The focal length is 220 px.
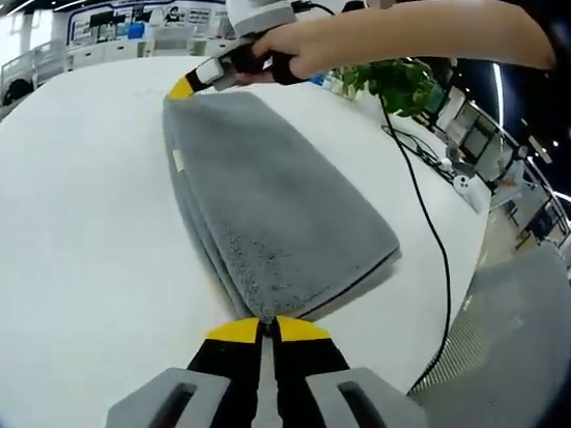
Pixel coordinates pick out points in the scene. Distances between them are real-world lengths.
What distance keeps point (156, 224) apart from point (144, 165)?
84 mm

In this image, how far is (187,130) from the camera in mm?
231

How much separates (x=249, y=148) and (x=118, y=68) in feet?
2.282

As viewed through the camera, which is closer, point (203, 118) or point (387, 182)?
point (203, 118)

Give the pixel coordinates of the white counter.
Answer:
(66,225)

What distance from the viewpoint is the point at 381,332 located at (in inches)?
5.87

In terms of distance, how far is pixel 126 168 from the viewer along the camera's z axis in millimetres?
180

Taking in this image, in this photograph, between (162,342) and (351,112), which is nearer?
(162,342)

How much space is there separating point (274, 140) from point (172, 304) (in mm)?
212

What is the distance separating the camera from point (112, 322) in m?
0.092

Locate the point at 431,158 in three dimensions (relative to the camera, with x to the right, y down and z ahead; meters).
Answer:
(0.536, -0.206, 0.657)

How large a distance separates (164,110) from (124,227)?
220mm

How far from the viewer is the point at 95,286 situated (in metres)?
0.100

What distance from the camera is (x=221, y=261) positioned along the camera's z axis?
14.0 cm

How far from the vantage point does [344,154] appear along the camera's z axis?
13.87 inches

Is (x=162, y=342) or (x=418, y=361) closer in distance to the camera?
(x=162, y=342)

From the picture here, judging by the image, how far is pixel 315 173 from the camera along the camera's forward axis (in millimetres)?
232

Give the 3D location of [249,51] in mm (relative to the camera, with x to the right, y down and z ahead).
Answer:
(-35, -168, 179)
